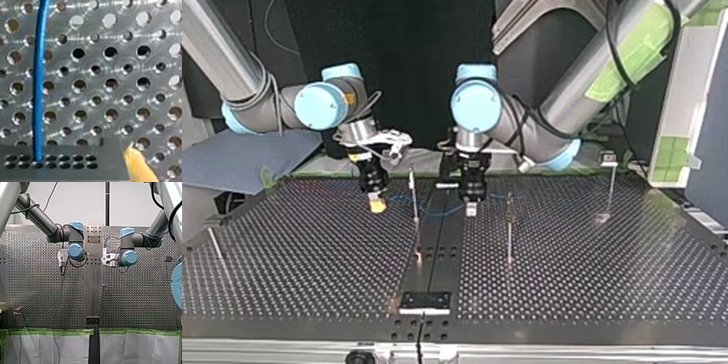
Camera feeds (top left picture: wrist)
How far off is the spot at (112, 38) from whoever took this picture?
1. 58.3 centimeters 2. 12.3 centimeters 3. 26.8 centimeters
3
how far apart the spot at (139, 138) and the connector located at (50, 169)
1. 26.4 centimeters 2. 18.0 centimeters
2
Is the spot at (2, 136) in excess of 60 centimeters from the lens?
1. Yes 2. No
2
Checking: how far is the connector located at (50, 169) from my camera right now?
1. 29.7 centimeters 2. 18.1 centimeters 3. 48.9 centimeters 4. 11.0 centimeters
4
Compute the depth of the spot at (139, 138) in camera coordinates.
1. 57.2 centimeters 2. 28.5 centimeters 3. 14.2 centimeters 4. 114.9 centimeters
2
please estimate depth for the spot at (113, 100)
1. 12.9 centimeters 2. 27.8 centimeters 3. 6.0 centimeters
2
